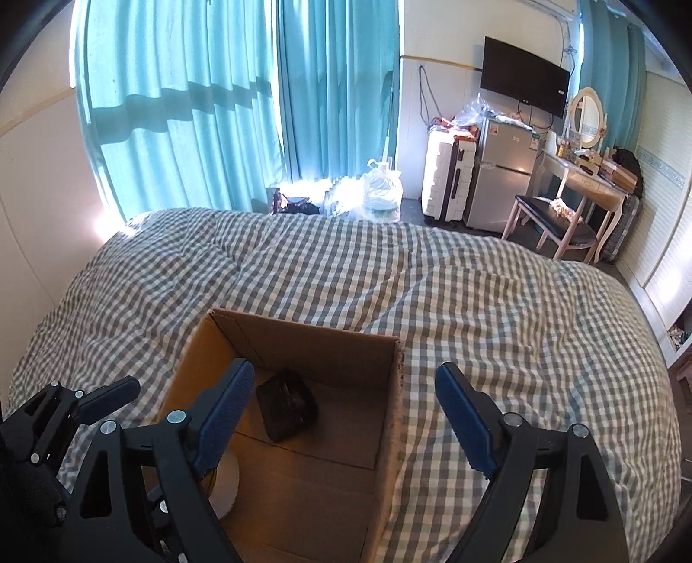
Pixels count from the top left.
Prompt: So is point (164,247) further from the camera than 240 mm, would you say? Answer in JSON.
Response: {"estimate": true}

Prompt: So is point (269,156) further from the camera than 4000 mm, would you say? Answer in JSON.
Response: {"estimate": false}

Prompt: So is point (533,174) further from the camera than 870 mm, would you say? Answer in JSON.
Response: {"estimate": true}

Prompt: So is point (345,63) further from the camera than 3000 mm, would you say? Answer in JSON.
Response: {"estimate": false}

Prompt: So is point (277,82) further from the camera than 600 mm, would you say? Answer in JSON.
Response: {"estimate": true}

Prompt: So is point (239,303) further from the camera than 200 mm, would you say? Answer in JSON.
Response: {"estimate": true}

